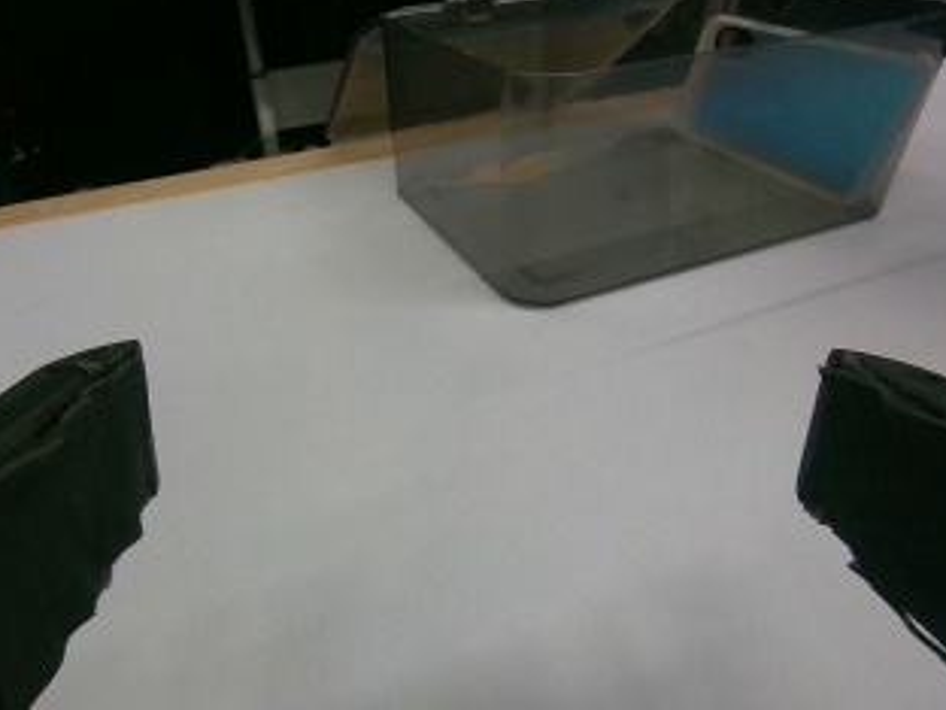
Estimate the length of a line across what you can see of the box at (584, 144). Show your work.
Physical size ~ 25.0 cm
Edges: (395, 158), (912, 120)
Size in pixels = sqrt((912 - 395)**2 + (158 - 120)**2) = 518 px
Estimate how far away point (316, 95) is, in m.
1.704
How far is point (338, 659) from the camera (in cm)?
16.5
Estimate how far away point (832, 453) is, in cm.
8.4
